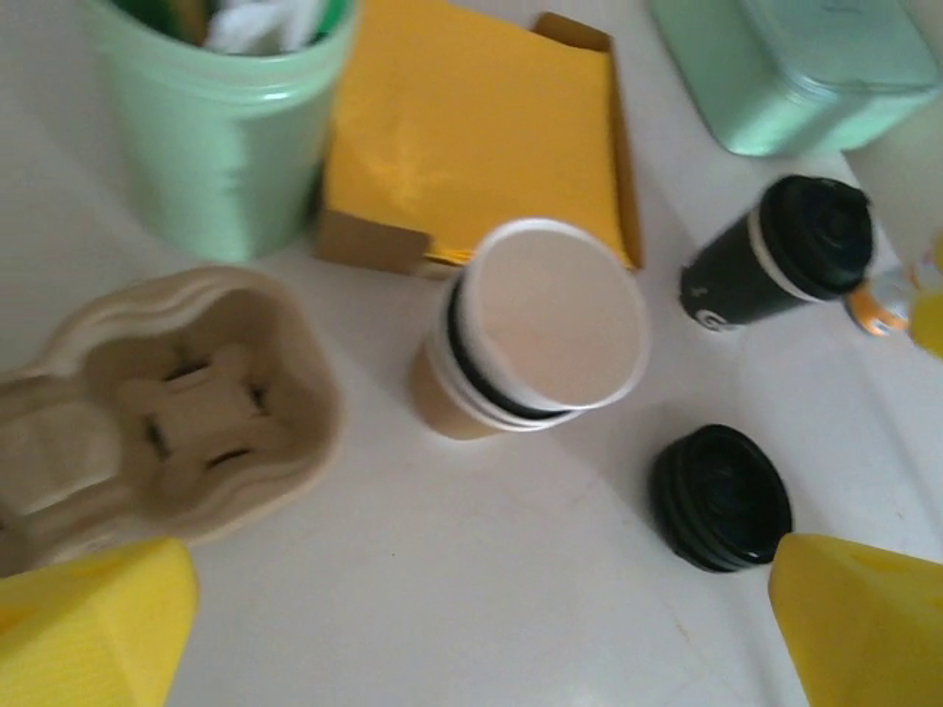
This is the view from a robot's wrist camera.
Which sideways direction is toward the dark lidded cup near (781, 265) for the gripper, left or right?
right

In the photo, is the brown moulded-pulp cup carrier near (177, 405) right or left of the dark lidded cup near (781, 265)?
left

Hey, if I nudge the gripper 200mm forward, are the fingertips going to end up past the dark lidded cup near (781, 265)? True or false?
False.

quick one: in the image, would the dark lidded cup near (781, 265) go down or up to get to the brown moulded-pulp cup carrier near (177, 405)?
down

